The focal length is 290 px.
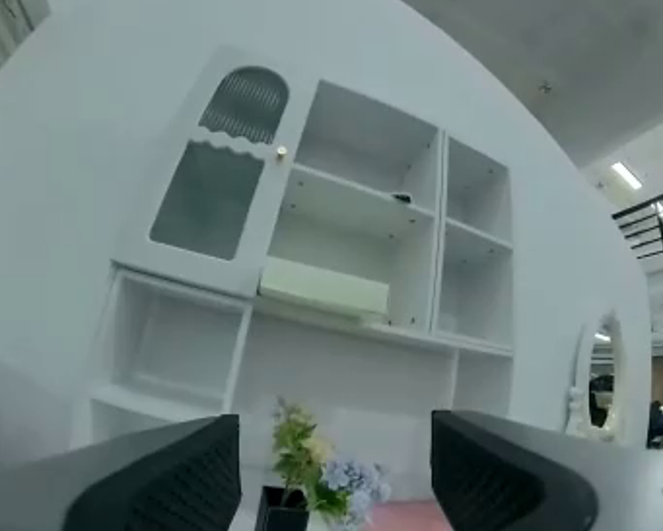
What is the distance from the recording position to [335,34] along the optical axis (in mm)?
1134

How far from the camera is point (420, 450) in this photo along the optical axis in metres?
0.790

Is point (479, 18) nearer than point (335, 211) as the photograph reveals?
No

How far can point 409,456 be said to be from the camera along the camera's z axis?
2.545 ft

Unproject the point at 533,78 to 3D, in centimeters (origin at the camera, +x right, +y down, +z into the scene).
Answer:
(358.3, -333.1, 411.3)

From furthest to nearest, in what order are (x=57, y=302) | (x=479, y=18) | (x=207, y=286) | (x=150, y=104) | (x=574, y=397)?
(x=479, y=18) → (x=574, y=397) → (x=150, y=104) → (x=57, y=302) → (x=207, y=286)

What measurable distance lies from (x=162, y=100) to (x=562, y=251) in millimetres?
1794

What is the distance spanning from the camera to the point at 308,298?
20.14 inches

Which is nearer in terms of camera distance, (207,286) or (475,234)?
(207,286)

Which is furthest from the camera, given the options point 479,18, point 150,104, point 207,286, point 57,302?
point 479,18

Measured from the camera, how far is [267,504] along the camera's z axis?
44.5cm

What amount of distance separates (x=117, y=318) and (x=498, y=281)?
0.973 meters

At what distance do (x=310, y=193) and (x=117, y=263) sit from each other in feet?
1.527

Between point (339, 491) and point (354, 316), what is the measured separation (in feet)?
1.076

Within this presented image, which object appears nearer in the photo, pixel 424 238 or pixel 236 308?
pixel 236 308

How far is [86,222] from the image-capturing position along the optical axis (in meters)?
0.676

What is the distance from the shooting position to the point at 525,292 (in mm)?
1061

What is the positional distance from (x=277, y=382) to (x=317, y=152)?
0.717 m

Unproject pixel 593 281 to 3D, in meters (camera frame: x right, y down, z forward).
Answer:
(1.405, 0.077, 1.267)

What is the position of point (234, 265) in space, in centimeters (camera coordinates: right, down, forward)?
(-18.5, 0.0, 54.2)

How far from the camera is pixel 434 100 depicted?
119.2cm

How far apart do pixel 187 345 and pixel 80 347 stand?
0.291 m

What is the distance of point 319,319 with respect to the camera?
0.668m
